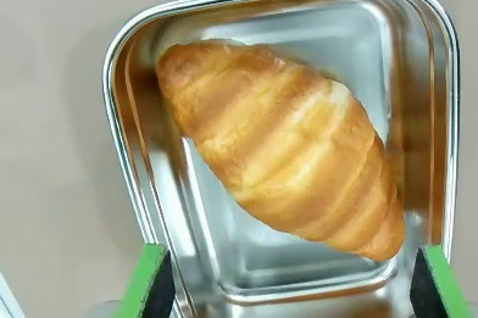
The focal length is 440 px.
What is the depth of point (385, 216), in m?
0.201
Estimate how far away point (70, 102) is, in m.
0.205
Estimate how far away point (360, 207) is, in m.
0.189
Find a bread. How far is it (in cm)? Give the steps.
Position in the image: (285, 149)
Endpoints: (229, 192), (353, 94)
Apparent size = √((353 − 229)² + (192 − 94)²) = 158 px
True size ≈ 6.6 cm
Distance = focal length × true size / apparent size = 440 × 6.6 / 158 = 18.4 cm
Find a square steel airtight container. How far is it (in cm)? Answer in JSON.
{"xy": [438, 73], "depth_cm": 16.2}
